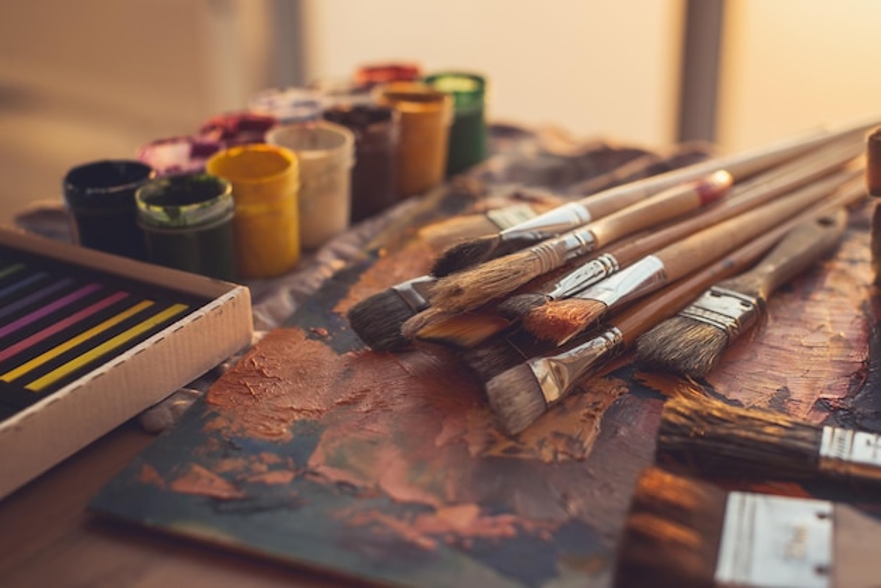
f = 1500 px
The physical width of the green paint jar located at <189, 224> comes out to 3.8 centimeters.
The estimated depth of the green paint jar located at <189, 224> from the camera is 52.3 centimeters.
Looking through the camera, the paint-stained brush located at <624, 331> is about 48.8 centimeters away.
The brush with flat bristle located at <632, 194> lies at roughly 54.9 centimeters from the camera.
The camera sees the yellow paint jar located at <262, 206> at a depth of 55.2 centimeters.
